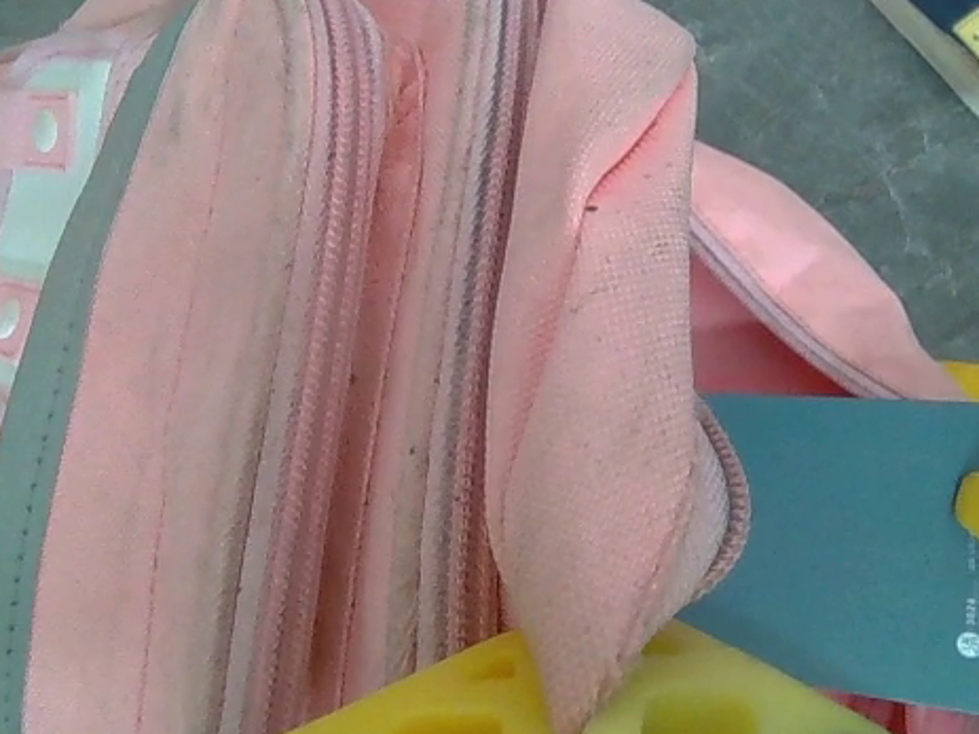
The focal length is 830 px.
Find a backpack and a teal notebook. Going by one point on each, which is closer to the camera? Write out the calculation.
Backpack: pixel (330, 269), depth ~ 11.5 cm
Teal notebook: pixel (861, 591), depth ~ 25.4 cm
Compare the depths: 11.5 < 25.4
Closer: backpack
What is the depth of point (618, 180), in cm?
9.1
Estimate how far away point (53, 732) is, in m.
0.118
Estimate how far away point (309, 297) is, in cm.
11.4
